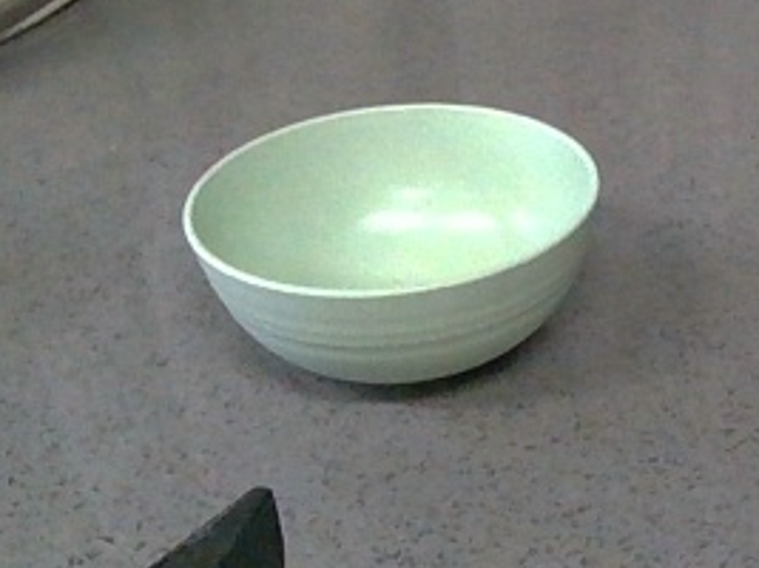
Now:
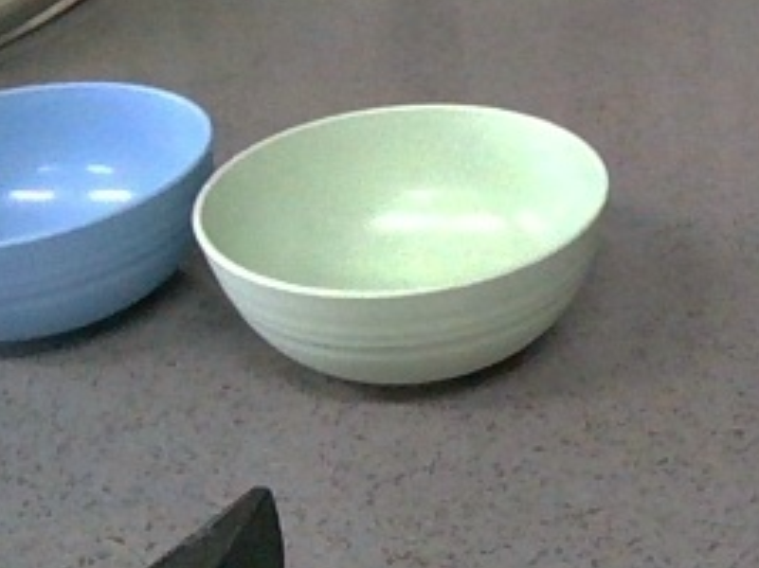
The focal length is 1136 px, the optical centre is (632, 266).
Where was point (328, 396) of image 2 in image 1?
[318, 395]
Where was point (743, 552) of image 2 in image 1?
[733, 550]
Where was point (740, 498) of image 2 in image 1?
[730, 496]
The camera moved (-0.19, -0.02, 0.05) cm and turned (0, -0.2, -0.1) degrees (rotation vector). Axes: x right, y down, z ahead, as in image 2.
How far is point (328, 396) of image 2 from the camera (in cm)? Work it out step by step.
Same point in image 1: (318, 395)
Lens distortion: small
Corrected for the turn = (318, 395) rotated by (0, 0.2, 0.1) degrees = (322, 394)
Parallax in x = 322 - 328 = -6 px, too small to triangulate
Depth by eye: about 37.0 cm
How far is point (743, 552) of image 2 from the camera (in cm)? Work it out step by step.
Same point in image 1: (733, 550)
Lens distortion: small
Corrected for the turn = (733, 550) rotated by (0, 0.2, 0.1) degrees = (737, 550)
Parallax in x = 737 - 743 = -6 px, too small to triangulate
Depth by eye: about 31.0 cm
